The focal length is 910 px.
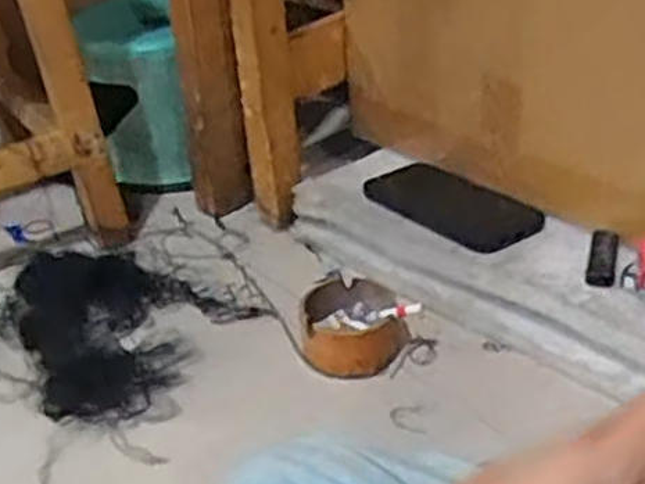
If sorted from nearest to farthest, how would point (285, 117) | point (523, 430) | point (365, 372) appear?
point (523, 430)
point (365, 372)
point (285, 117)

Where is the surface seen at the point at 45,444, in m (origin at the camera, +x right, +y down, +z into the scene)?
(-0.217, 0.158, 0.690)

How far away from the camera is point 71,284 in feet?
2.842

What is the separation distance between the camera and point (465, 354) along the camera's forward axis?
0.771 m

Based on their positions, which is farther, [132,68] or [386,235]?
[132,68]

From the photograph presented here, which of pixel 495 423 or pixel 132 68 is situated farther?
pixel 132 68

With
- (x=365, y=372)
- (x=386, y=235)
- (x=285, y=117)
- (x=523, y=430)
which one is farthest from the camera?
(x=285, y=117)

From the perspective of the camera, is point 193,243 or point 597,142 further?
point 193,243

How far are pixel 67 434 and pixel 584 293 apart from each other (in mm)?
421

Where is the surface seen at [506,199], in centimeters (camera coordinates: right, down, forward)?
(16.5, -3.8, 83.7)

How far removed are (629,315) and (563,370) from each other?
6.7 cm

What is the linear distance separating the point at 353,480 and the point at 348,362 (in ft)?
0.853

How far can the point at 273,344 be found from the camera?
2.603ft

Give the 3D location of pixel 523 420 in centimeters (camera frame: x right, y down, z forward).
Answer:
(14.9, 13.5, 68.5)

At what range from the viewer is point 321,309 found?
770 millimetres

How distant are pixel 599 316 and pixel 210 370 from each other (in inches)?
12.48

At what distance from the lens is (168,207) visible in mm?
1017

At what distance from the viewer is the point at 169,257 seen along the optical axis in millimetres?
923

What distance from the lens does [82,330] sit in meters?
0.814

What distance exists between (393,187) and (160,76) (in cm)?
32.7

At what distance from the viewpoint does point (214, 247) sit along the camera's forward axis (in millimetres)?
943

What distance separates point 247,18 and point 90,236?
284 millimetres

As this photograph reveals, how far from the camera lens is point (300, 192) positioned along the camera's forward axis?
2.982 ft
